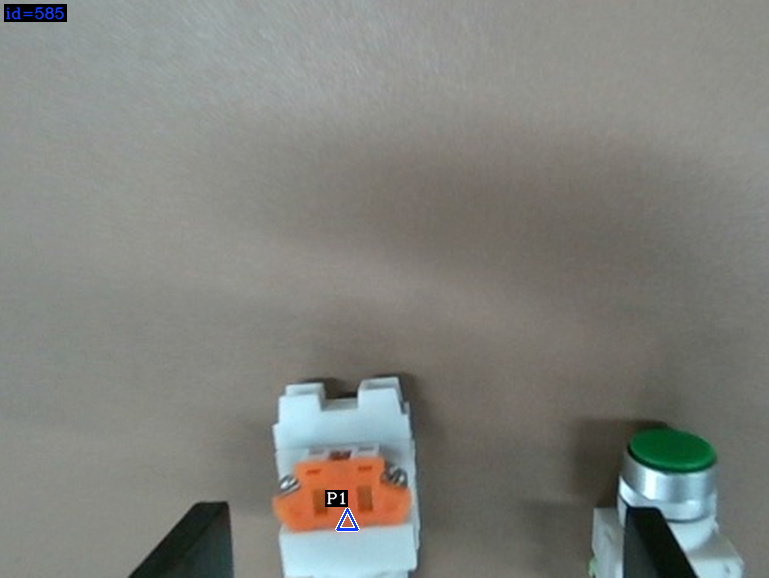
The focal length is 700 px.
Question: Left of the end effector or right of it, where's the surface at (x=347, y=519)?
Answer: left

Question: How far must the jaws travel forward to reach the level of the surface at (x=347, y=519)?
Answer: roughly 24 mm

